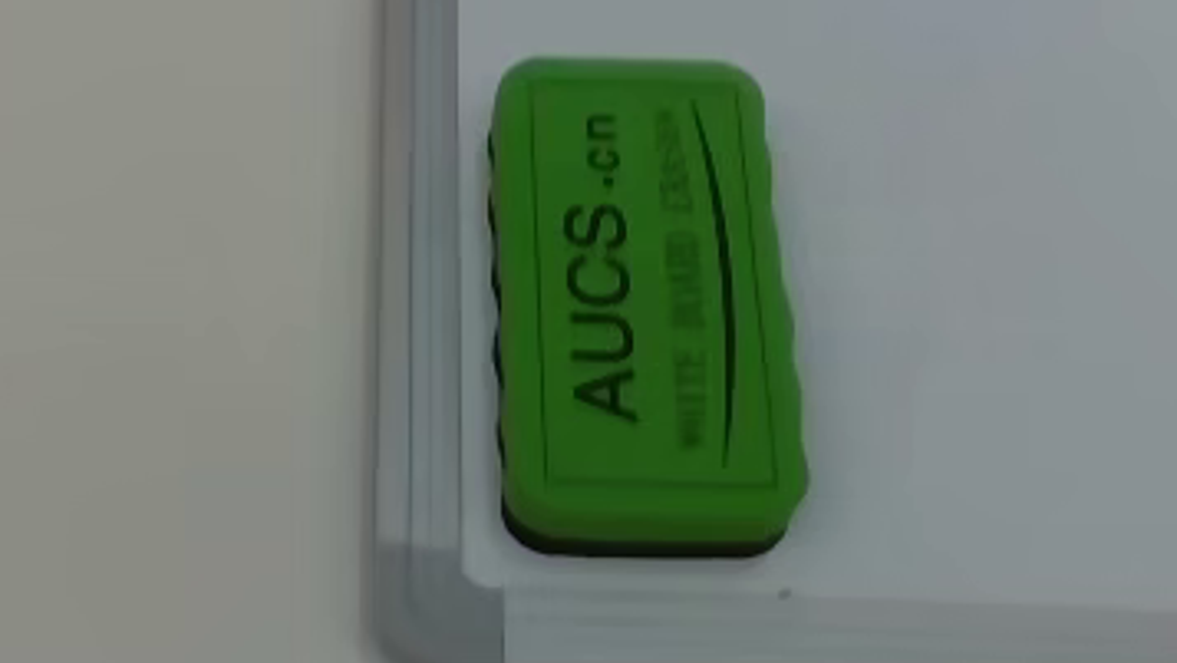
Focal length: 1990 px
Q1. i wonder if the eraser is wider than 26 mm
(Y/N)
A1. Y

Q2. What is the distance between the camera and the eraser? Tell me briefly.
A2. About 401 mm from the camera.

